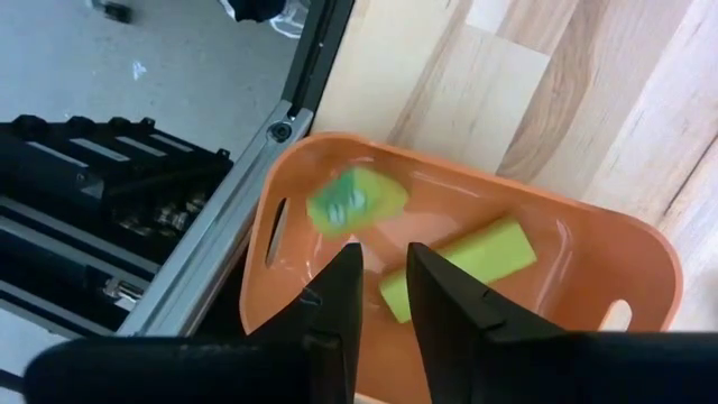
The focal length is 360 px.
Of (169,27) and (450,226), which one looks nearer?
(450,226)

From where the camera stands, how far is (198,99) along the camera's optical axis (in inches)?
41.78

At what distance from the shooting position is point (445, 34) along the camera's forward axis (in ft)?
0.58

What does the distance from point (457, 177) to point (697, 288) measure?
135 mm

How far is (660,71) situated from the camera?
0.17 m

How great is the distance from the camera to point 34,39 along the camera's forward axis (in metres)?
1.10

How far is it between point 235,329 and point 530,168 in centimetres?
16.2

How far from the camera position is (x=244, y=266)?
0.17 m

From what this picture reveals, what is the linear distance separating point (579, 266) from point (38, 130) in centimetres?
36.8

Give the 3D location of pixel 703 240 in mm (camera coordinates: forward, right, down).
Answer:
(177, 170, 20)

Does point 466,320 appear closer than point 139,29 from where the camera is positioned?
Yes

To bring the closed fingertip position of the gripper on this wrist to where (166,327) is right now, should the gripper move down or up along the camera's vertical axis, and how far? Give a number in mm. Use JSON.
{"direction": "down", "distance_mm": 30}

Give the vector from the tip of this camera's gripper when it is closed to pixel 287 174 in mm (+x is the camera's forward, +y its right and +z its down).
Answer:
(40, -39, -29)

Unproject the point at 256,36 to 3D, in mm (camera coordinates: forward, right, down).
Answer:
(995, -275, -448)

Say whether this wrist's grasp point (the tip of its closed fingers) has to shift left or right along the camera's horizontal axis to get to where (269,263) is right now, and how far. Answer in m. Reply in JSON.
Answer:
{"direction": "left", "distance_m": 0.051}

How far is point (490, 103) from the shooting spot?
0.18m

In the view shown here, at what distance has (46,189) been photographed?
22.7 centimetres

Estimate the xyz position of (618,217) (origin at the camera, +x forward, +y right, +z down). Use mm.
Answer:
(132, 96, 6)

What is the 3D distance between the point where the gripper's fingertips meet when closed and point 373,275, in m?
0.10

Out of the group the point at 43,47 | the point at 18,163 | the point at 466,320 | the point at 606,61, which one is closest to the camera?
the point at 466,320

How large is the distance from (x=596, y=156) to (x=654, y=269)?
65 millimetres

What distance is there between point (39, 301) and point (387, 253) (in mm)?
218

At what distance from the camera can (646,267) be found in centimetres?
13.6

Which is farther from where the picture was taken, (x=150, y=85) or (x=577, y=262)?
(x=150, y=85)

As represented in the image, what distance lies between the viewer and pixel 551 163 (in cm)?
18.1

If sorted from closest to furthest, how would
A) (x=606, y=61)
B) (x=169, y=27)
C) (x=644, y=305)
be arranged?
(x=644, y=305) < (x=606, y=61) < (x=169, y=27)
